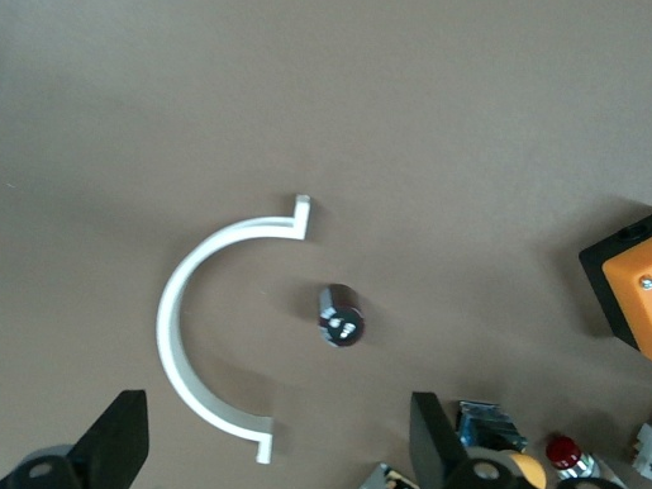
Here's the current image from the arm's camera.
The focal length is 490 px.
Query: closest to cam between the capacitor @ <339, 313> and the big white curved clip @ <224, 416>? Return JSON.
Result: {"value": "capacitor"}
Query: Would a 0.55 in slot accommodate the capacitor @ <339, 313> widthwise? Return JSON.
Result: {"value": false}
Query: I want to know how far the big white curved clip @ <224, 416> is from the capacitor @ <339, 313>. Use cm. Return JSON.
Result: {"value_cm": 12.5}
